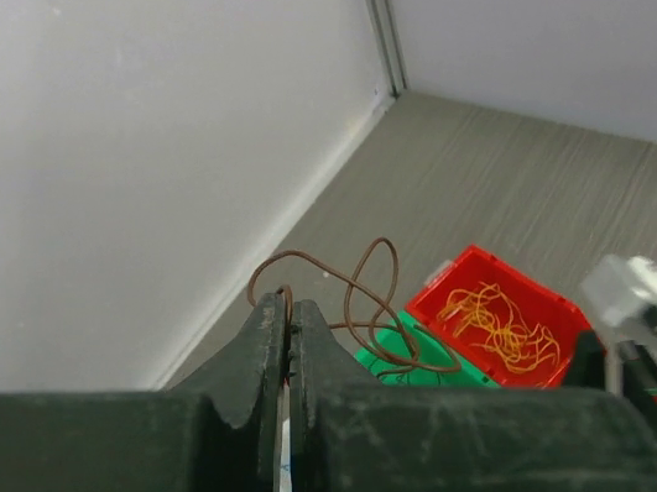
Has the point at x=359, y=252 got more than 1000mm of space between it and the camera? No
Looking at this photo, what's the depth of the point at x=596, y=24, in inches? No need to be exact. It's 28in away.
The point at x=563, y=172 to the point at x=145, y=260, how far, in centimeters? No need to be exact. It comes to 60cm.
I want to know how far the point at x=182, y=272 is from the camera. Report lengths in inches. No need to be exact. Somewhere near 30in.
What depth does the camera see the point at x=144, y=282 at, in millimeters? About 703mm from the camera.
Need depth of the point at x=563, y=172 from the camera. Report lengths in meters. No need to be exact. Depth: 0.78m.
